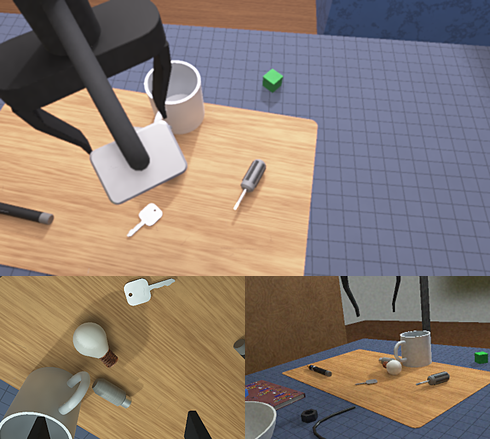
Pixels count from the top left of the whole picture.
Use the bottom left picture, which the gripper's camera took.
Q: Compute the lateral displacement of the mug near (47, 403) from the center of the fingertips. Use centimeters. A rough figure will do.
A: 7 centimeters to the left
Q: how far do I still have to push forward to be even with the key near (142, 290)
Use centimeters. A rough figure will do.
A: About 15 centimeters
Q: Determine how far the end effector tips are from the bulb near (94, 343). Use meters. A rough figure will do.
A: About 0.12 meters
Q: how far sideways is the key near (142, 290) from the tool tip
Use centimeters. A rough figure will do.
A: 3 centimeters to the right
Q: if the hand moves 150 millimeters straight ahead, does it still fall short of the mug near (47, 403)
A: No
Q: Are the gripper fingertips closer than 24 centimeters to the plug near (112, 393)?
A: Yes
